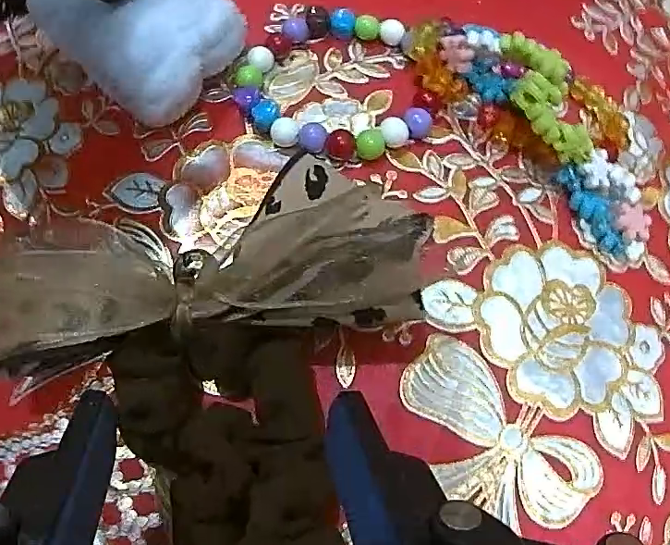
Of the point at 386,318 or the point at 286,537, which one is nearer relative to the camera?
the point at 286,537

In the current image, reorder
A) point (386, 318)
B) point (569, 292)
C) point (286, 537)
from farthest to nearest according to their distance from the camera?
point (569, 292), point (386, 318), point (286, 537)

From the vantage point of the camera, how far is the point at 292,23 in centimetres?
19.2

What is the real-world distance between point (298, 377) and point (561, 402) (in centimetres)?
7.8

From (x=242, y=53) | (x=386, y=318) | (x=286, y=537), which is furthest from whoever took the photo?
(x=242, y=53)

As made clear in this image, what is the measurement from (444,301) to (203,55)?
107mm

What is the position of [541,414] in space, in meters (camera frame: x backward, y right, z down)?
(-0.153, 0.060, 0.040)

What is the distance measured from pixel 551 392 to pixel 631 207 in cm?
6.3

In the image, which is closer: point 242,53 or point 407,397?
point 407,397

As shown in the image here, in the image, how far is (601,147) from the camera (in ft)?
0.592

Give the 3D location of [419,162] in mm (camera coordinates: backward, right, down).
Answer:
(-180, 28, -35)

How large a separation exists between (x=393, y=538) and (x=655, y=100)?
0.194m

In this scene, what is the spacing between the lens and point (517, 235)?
0.563ft

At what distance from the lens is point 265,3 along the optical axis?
205mm

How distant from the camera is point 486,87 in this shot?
18.0 cm

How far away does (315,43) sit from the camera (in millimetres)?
198

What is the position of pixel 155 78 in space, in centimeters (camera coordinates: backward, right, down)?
(-16.2, -5.3, -6.0)

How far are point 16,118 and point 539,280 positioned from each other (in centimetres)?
19.4

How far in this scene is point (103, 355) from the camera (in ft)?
0.491

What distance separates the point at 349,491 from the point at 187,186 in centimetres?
11.5

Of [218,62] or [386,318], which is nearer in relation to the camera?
[386,318]

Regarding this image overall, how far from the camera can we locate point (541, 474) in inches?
5.78

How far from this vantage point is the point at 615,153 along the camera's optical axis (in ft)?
0.578
